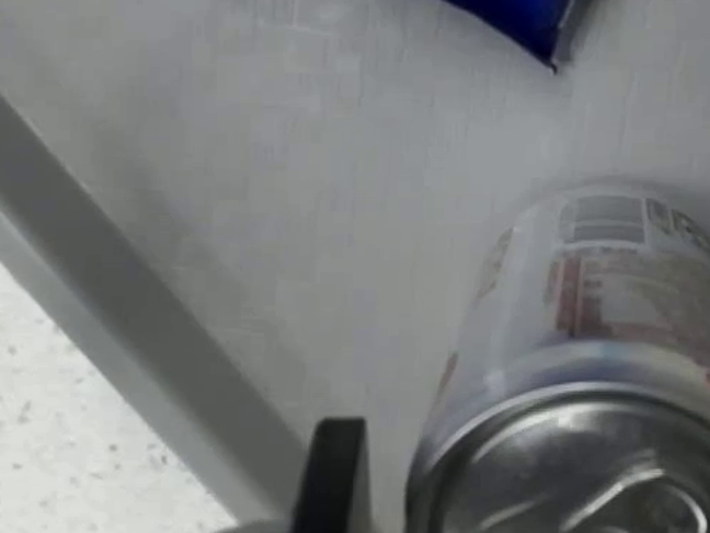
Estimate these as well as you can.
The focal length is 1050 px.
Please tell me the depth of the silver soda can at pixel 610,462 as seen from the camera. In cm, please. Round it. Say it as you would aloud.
fourteen centimetres
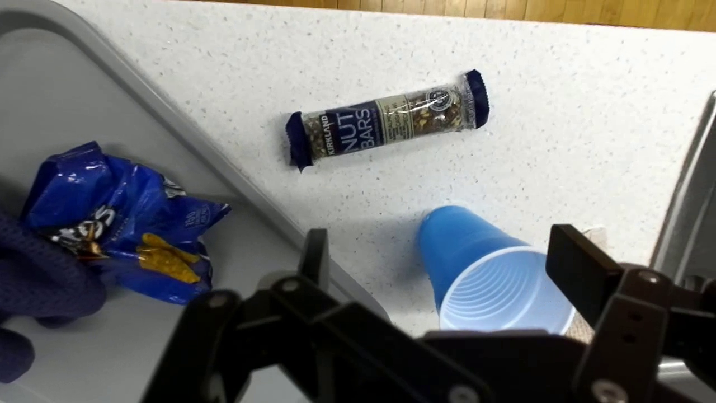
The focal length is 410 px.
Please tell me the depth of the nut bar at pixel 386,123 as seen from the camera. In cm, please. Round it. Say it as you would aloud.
thirty-one centimetres
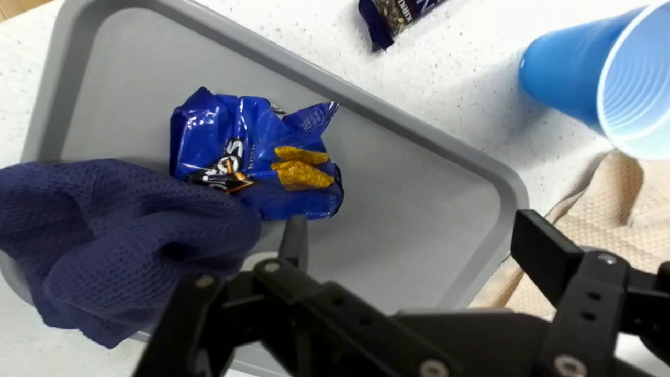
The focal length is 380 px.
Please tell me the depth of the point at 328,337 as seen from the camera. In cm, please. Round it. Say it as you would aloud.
nine centimetres
